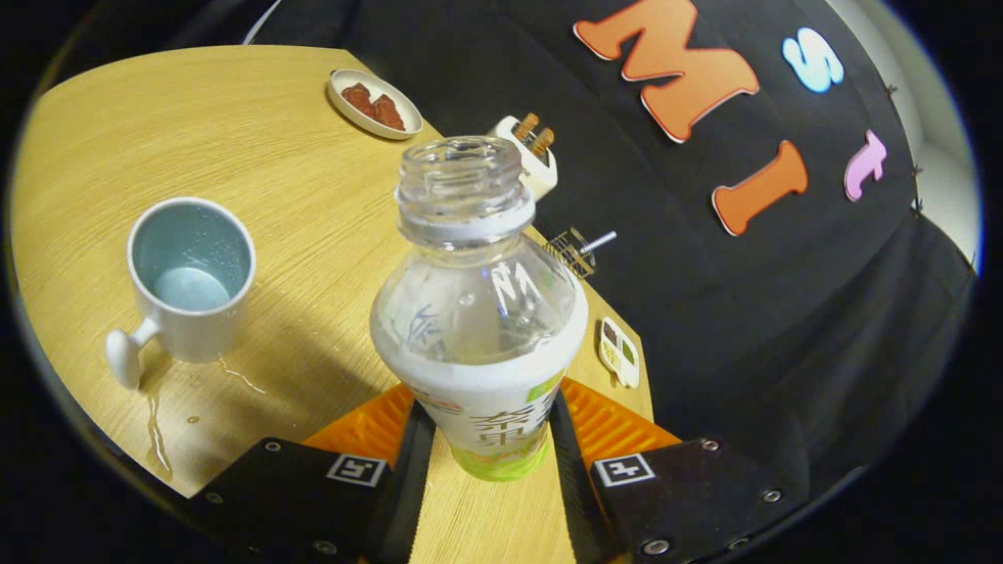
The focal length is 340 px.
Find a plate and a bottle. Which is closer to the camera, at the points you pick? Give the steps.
Plate: pixel (374, 104), depth ≈ 55.0 cm
Bottle: pixel (480, 311), depth ≈ 8.1 cm
Depths: 8.1 < 55.0
Answer: bottle
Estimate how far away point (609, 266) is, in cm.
73.6
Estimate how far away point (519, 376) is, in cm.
7.7
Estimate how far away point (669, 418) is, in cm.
84.6
